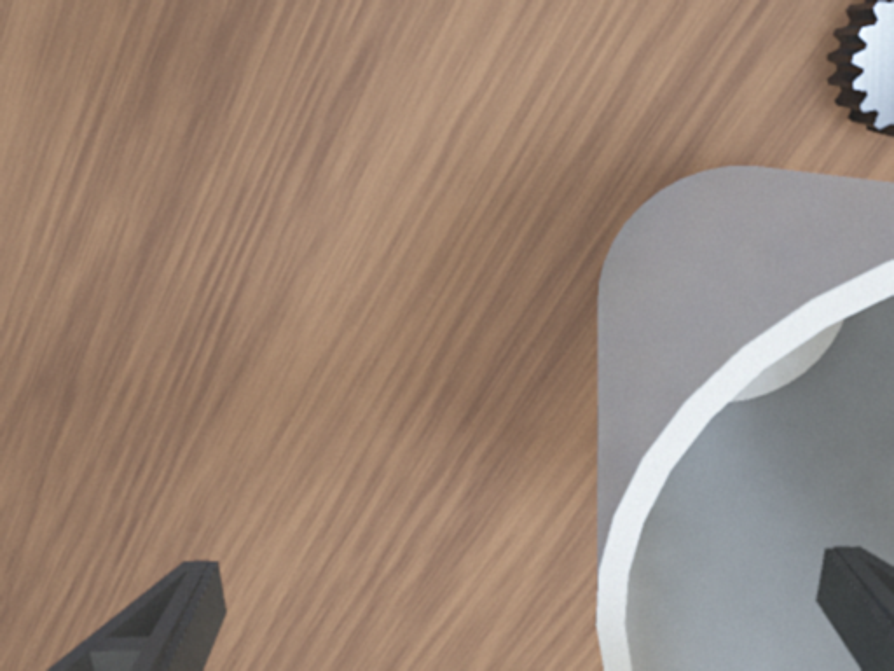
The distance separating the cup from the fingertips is eighty-six millimetres.
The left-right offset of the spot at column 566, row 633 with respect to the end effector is twenty-three millimetres to the right.
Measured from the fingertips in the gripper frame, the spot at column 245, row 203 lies fifty-seven millimetres to the left, thirty-four millimetres up and eighty-nine millimetres forward.
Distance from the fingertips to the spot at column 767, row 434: ninety millimetres.
